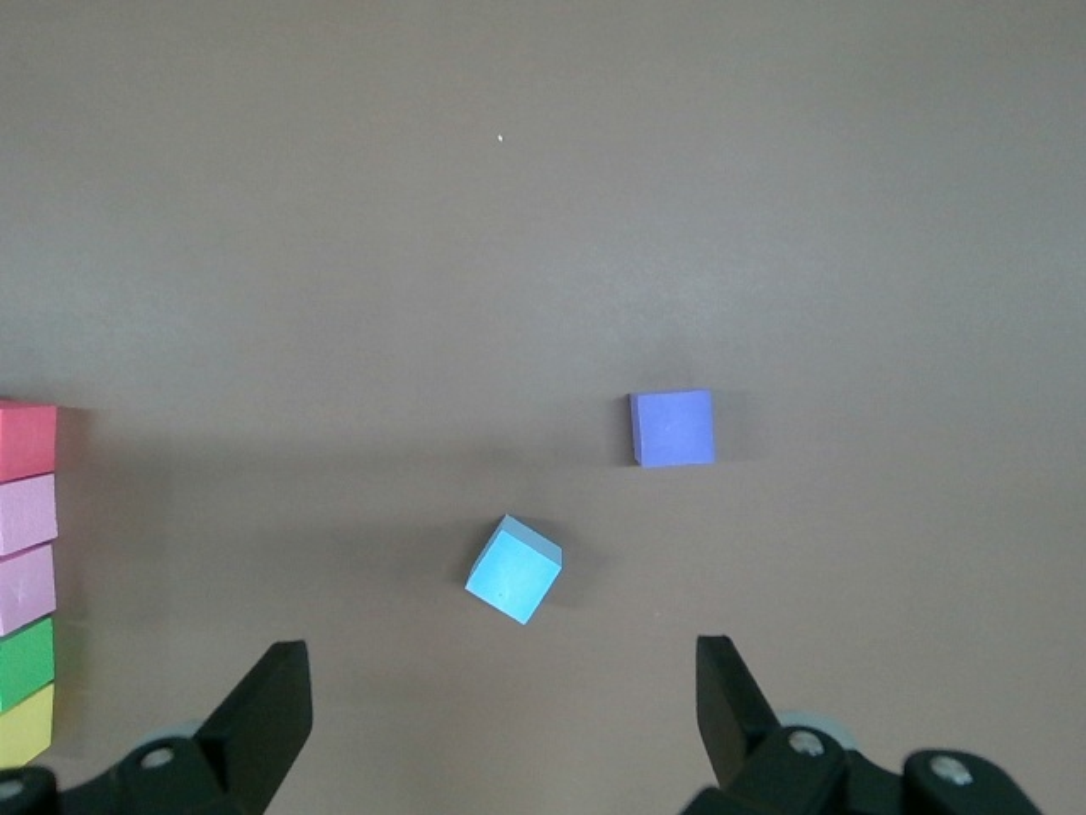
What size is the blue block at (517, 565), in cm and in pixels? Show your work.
Actual size ≈ 7.0 cm
Edge pixels: (494, 605), (537, 534)
Size in pixels = √((537 - 494)² + (605 - 534)²) = 83 px
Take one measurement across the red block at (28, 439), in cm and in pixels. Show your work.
Actual size ≈ 6.5 cm
Edge pixels: (28, 403), (28, 476)
Size in pixels = 476 - 403 = 73 px
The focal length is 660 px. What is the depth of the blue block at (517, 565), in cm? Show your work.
Depth = focal length · actual size / size in pixels = 660 · 7.0 / 83 = 55.7 cm
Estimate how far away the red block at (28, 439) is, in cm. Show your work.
Depth = focal length · actual size / size in pixels = 660 · 6.5 / 73 = 58.8 cm
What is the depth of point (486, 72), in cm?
57.5
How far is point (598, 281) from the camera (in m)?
0.586
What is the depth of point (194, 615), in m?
0.611
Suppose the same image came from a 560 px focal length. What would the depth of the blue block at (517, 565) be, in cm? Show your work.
Depth = focal length · actual size / size in pixels = 560 · 7.0 / 83 = 47.2 cm
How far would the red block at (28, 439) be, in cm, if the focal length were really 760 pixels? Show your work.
Depth = focal length · actual size / size in pixels = 760 · 6.5 / 73 = 67.7 cm
